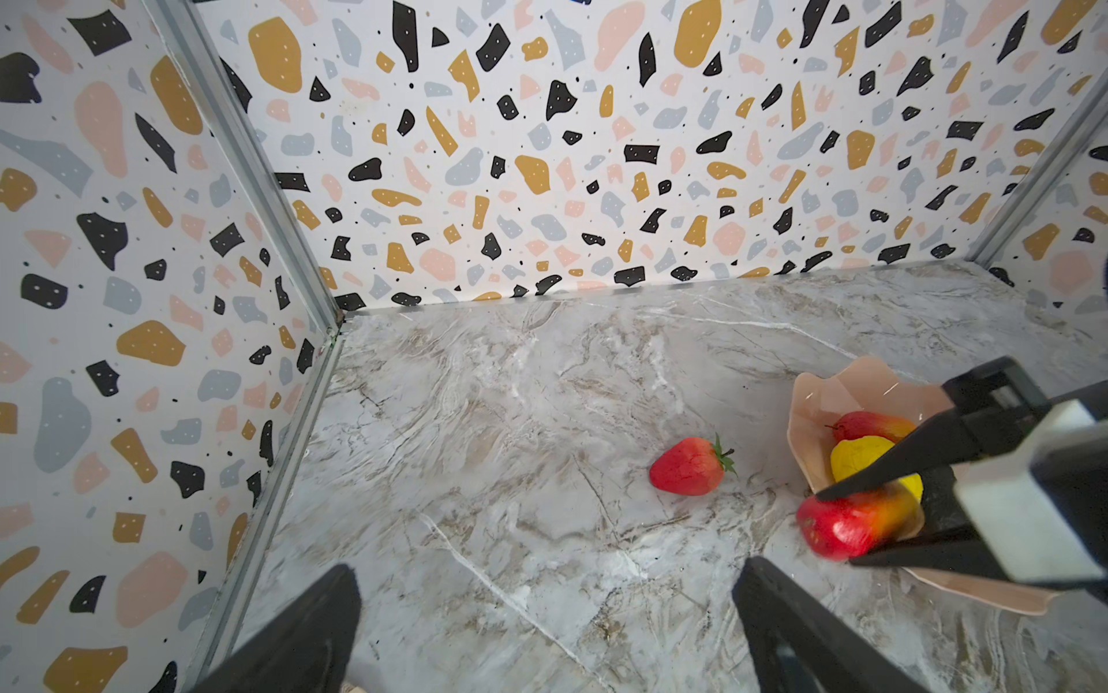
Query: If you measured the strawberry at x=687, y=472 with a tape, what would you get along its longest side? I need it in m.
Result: Approximately 0.085 meters.
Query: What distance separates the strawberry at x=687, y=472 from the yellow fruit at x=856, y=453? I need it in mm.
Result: 165 millimeters or so.
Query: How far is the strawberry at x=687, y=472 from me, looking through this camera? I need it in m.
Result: That's 0.398 meters.
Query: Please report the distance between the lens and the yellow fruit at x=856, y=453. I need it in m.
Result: 0.384 meters.
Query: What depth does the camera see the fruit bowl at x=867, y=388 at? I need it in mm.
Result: The camera is 454 millimeters from the fruit bowl at x=867, y=388.
